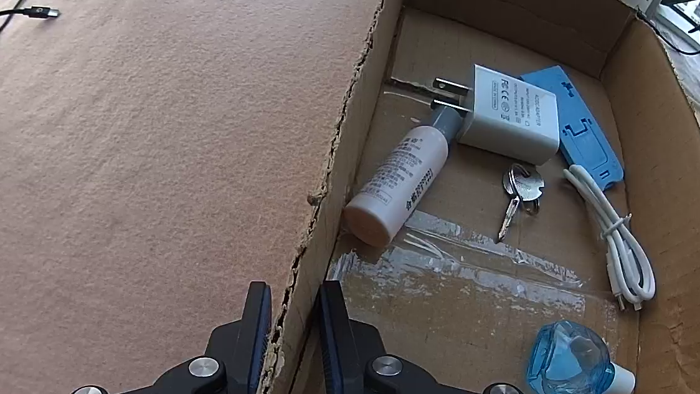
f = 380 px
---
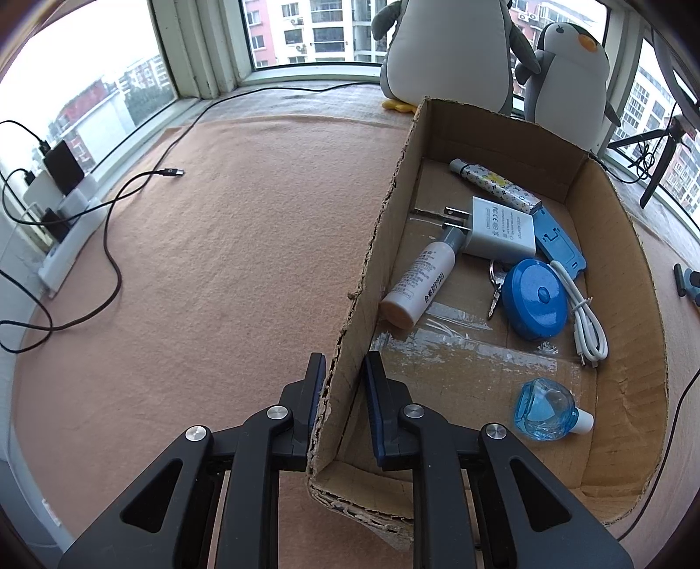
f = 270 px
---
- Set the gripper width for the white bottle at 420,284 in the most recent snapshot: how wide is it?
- 0.8 inches.
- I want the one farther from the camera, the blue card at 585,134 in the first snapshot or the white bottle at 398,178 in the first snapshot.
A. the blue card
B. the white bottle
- A.
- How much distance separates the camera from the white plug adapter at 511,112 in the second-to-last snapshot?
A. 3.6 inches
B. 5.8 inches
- B.
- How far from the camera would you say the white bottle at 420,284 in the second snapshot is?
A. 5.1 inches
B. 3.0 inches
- A.
